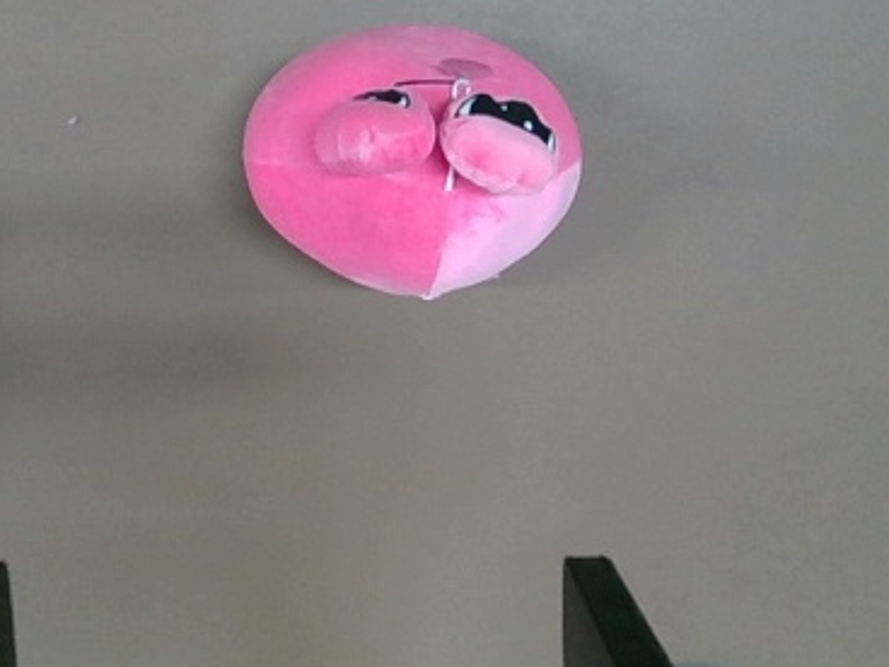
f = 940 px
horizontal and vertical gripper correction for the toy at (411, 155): Right by 4.0 cm; up by 6.4 cm
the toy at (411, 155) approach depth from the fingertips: 26.0 cm
